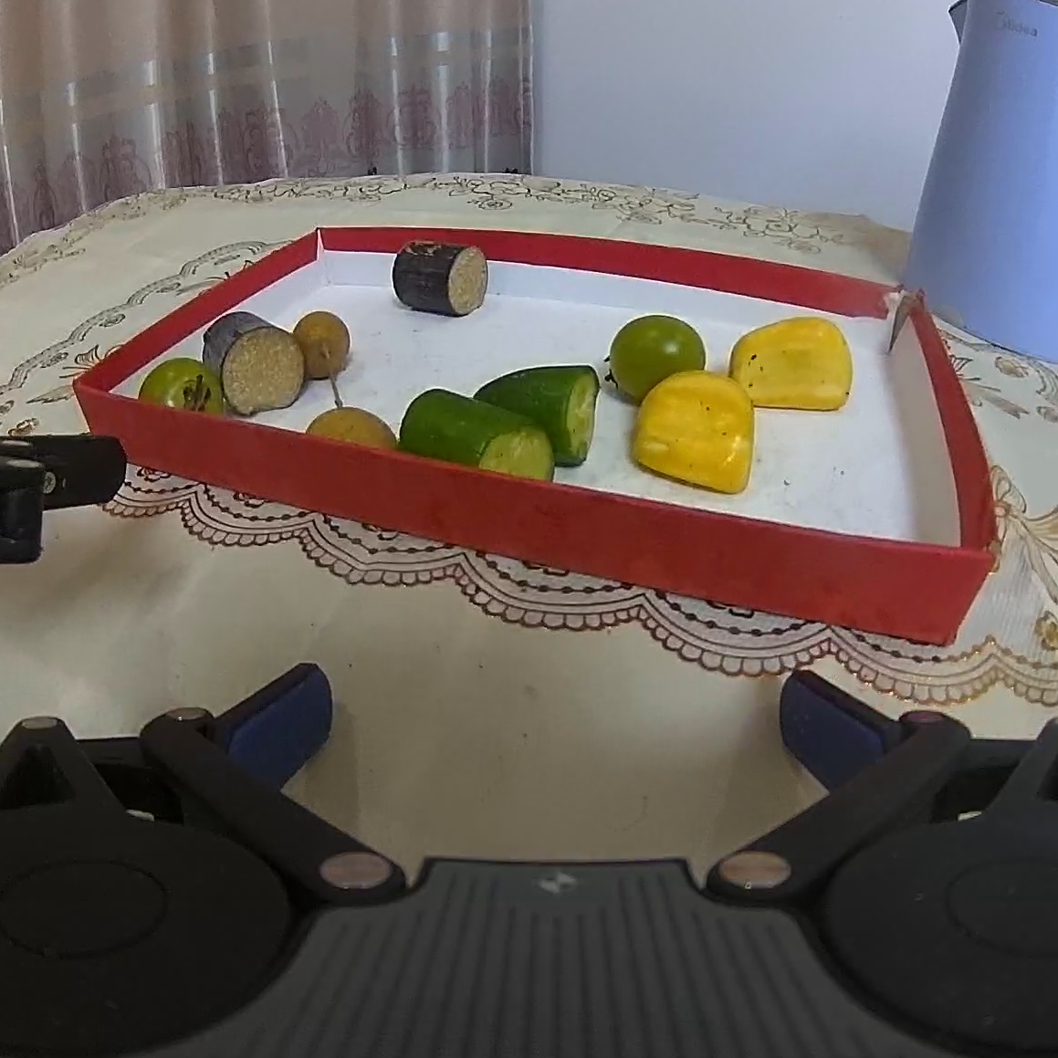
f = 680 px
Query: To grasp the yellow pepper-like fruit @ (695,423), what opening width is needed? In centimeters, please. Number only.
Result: 3.9
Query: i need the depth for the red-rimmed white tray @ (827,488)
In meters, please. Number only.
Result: 0.217
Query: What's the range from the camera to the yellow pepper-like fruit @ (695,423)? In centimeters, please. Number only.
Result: 21.2
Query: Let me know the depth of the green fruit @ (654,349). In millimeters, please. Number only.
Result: 236
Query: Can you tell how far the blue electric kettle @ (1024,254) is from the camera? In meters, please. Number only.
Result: 0.309
